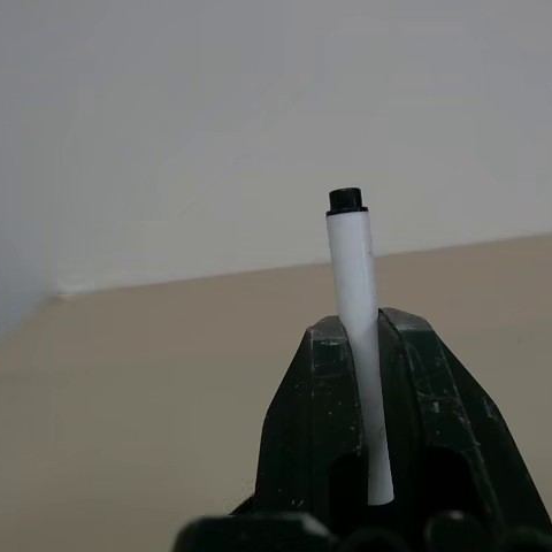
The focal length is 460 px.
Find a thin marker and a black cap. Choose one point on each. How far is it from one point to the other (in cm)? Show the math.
Thin marker: pixel (350, 235), depth ≈ 9.3 cm
Black cap: pixel (346, 198), depth ≈ 9.4 cm
Difference in the image plane ≈ 0.8 cm
Depth difference = 9.4 - 9.3 = 0.1 cm
Straight-line distance = √(difference in the image plane² + depth difference²) = √(0.8² + 0.1²) = 0.8 cm
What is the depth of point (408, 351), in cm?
7.5
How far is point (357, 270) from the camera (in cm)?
9.3
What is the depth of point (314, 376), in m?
0.071
